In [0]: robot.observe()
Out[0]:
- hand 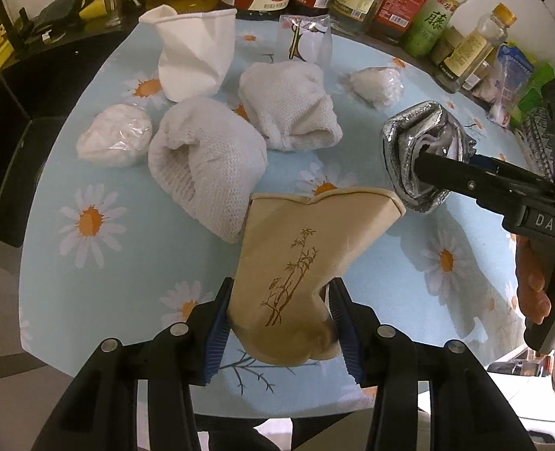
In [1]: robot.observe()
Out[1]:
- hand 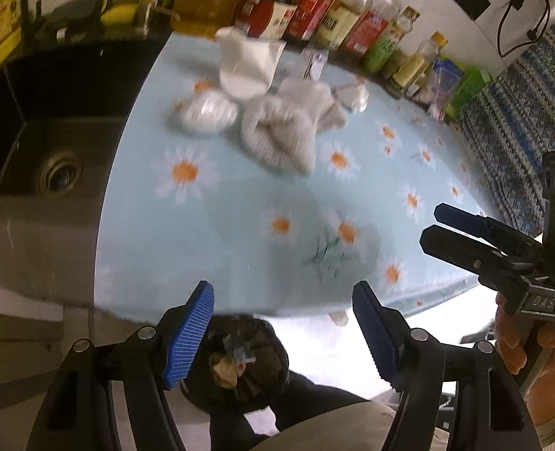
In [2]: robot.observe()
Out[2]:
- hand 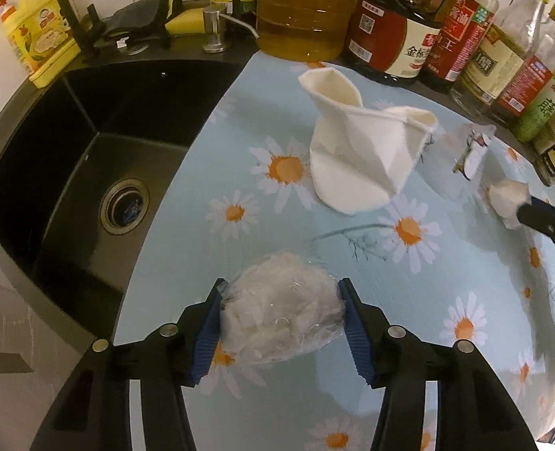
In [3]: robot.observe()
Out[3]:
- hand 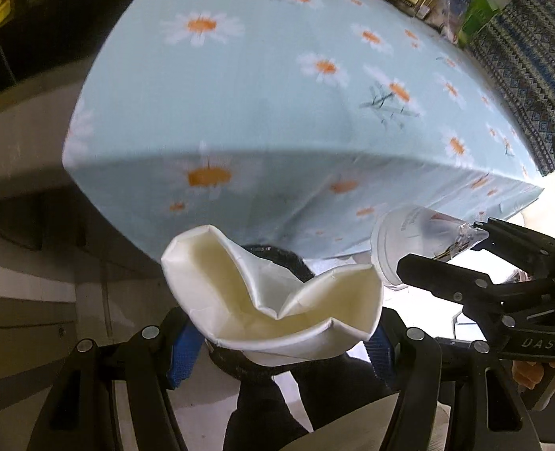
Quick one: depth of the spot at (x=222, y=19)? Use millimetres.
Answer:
Depth: 144 millimeters.
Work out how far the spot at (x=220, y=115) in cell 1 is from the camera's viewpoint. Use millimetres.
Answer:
Maybe 214 millimeters.
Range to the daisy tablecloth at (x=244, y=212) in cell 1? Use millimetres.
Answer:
Its depth is about 221 millimeters.
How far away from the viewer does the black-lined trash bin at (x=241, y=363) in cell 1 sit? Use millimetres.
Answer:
514 millimeters from the camera.
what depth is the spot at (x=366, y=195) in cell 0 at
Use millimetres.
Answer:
93 millimeters or so.
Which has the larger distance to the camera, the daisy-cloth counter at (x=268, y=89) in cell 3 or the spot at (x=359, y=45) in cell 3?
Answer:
Farther: the spot at (x=359, y=45) in cell 3
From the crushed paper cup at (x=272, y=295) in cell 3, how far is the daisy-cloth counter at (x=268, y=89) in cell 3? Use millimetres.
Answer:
Close to 115 millimeters.
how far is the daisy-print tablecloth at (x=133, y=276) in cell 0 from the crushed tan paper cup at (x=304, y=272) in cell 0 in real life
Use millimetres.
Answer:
Estimated: 122 millimeters.
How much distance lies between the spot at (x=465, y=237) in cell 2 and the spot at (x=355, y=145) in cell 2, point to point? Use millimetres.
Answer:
My estimate is 143 millimeters.
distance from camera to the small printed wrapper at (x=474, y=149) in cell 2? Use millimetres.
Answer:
Close to 136 millimeters.
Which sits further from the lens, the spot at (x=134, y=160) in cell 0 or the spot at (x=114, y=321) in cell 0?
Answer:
I'd go with the spot at (x=134, y=160) in cell 0.
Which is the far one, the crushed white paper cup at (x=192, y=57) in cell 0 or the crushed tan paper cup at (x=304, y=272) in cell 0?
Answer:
I think the crushed white paper cup.
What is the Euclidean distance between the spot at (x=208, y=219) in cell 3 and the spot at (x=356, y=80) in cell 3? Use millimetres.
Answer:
The distance is about 171 millimeters.
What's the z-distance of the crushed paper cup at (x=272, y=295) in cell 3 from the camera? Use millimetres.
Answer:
It's about 82 millimeters away.
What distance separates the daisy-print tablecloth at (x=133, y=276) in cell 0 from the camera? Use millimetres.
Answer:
Maybe 142 millimeters.
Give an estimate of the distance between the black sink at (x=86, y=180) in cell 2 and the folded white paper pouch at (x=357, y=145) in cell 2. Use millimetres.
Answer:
Around 521 millimeters, point to point.
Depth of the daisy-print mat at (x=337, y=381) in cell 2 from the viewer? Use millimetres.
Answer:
131 millimeters, roughly.
